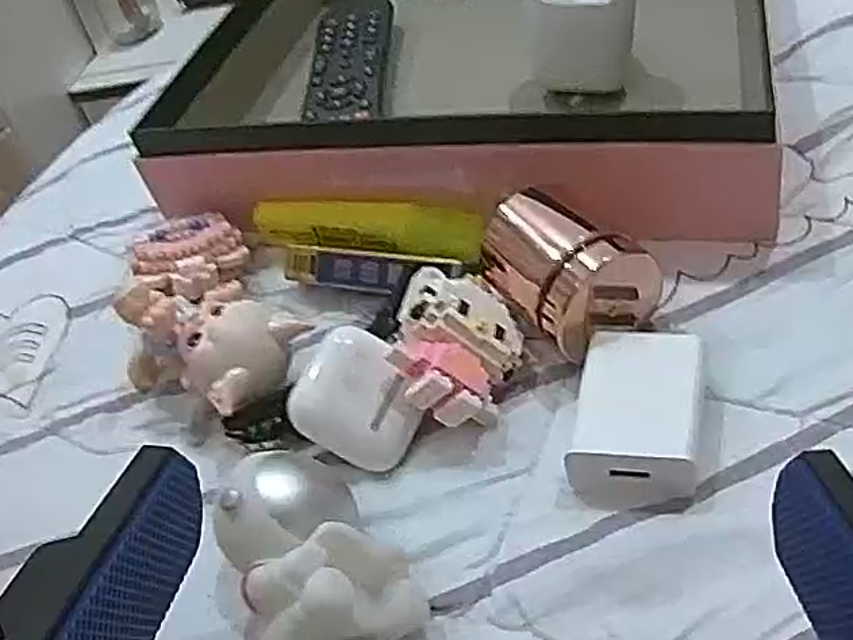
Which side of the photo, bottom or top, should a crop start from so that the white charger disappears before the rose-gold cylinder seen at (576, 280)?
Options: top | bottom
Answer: bottom
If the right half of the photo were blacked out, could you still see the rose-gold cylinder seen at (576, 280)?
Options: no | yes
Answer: no
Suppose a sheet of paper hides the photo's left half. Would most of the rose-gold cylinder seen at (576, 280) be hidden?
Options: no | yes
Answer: no
